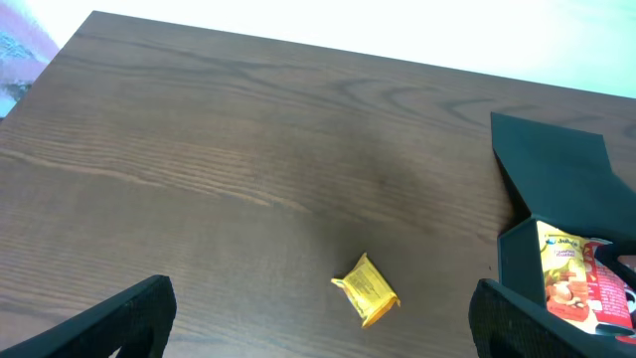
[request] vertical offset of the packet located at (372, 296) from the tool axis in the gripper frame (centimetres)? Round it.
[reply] down 23
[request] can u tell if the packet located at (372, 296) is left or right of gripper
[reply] right
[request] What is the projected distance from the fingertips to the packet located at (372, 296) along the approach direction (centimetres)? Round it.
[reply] 22
